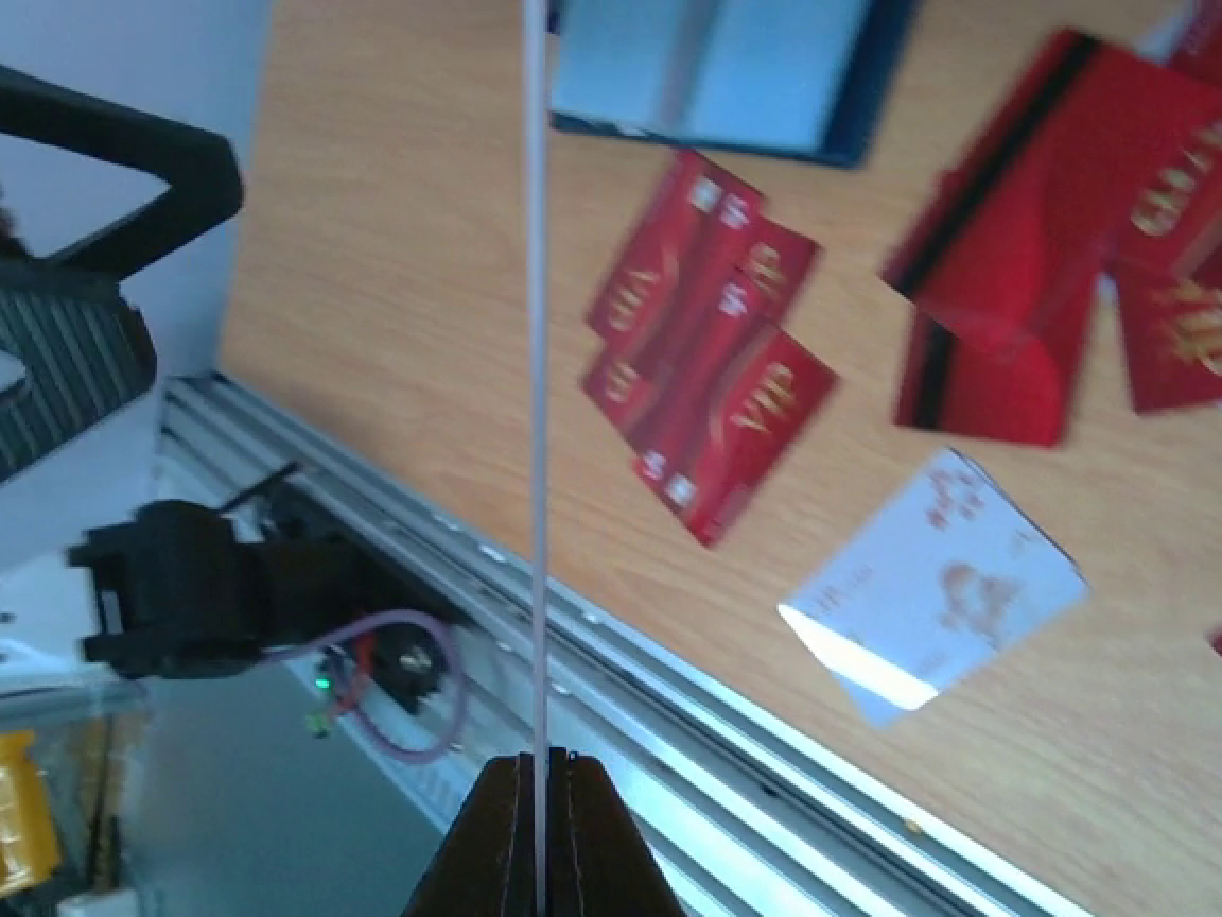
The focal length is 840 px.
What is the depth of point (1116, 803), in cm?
24.2
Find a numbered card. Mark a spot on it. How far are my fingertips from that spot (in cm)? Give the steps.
Where the fingertips would meet: pixel (542, 799), depth ≈ 9.5 cm
Numbered card: pixel (947, 578), depth ≈ 27.4 cm
Ahead = object depth − fingertip depth = 27.4 − 9.5 = 17.9 cm
Right of the fingertips ≈ 13.5 cm
Down from the fingertips ≈ -0.9 cm
Straight-line distance = √(ahead² + right² + down²) = √(17.9² + 13.5² + (-0.9)²) = 22.4 cm
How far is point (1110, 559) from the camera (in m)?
0.24
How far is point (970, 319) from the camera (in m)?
0.27
